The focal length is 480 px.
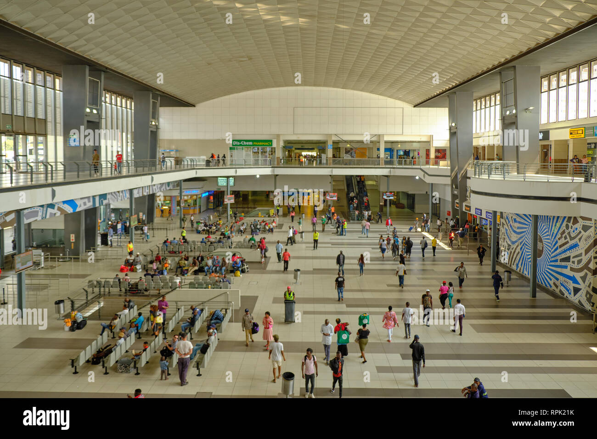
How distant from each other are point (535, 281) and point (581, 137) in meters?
10.7

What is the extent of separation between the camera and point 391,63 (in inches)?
1371

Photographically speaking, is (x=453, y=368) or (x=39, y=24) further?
(x=39, y=24)

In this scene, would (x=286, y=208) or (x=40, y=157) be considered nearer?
(x=40, y=157)

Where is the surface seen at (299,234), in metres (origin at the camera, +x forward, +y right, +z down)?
(34.06, 0.08, 1.08)

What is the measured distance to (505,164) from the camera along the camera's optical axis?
63.7ft

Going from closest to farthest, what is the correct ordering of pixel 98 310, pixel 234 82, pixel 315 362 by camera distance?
pixel 315 362
pixel 98 310
pixel 234 82

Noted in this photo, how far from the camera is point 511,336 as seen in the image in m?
13.7

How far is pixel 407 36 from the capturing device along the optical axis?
27125 millimetres

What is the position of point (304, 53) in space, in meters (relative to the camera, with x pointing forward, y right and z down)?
(35.22, 0.45, -12.08)

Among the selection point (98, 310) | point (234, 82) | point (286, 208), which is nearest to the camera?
point (98, 310)

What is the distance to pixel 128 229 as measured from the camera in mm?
31688

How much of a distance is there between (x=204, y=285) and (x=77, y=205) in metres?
6.95

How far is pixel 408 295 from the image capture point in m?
18.3

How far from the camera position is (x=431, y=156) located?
4897 centimetres

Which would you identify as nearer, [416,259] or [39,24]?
[39,24]

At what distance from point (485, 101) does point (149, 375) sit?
37037mm

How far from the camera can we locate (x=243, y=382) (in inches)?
425

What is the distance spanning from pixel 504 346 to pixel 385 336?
312 cm

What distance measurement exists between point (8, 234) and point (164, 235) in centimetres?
960

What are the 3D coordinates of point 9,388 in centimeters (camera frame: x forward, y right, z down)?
(1056, -631, 368)

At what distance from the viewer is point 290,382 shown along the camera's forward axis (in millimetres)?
9617

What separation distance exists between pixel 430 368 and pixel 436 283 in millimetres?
9041
